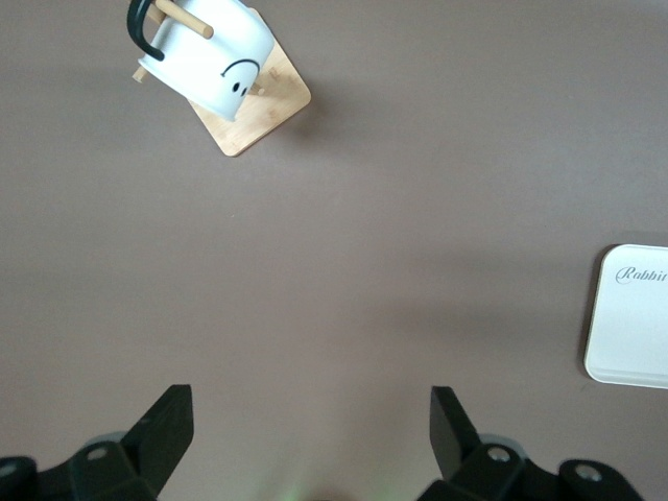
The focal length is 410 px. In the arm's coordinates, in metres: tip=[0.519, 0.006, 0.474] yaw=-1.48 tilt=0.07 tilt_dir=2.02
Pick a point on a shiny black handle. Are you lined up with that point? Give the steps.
Shiny black handle: at (138, 21)
Spot straight below the gripper: (351, 260)
Offset right in the picture ~ -0.146 m
Offset up in the picture ~ 0.223 m
Picture right, in the arm's axes = (cos(yaw), sin(yaw)) = (cos(-1.48), sin(-1.48)) = (0.091, -0.996)
Picture up, in the arm's axes = (-sin(yaw), cos(yaw)) = (0.996, 0.091)
Move = offset right * picture right + offset up * picture up = -0.146 * (0.091, -0.996) + 0.223 * (0.996, 0.091) = (0.209, 0.166) m
Target = tip + move = (0.519, 0.006) + (0.209, 0.166) = (0.728, 0.172) m
Length of the move = sqrt(0.209**2 + 0.166**2) = 0.267 m
Lined up (within 0.02 m)? 0.267 >= 0.02, so no
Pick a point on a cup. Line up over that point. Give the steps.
Cup: at (214, 72)
Spot straight below the gripper: (351, 260)
Offset right in the picture ~ -0.100 m
Offset up in the picture ~ 0.193 m
Picture right, in the arm's axes = (cos(yaw), sin(yaw)) = (cos(-1.48), sin(-1.48)) = (0.091, -0.996)
Picture up, in the arm's axes = (-sin(yaw), cos(yaw)) = (0.996, 0.091)
Move = offset right * picture right + offset up * picture up = -0.100 * (0.091, -0.996) + 0.193 * (0.996, 0.091) = (0.183, 0.117) m
Target = tip + move = (0.519, 0.006) + (0.183, 0.117) = (0.702, 0.123) m
Length of the move = sqrt(0.183**2 + 0.117**2) = 0.217 m
Lined up already (within 0.02 m)? 0.217 >= 0.02, so no
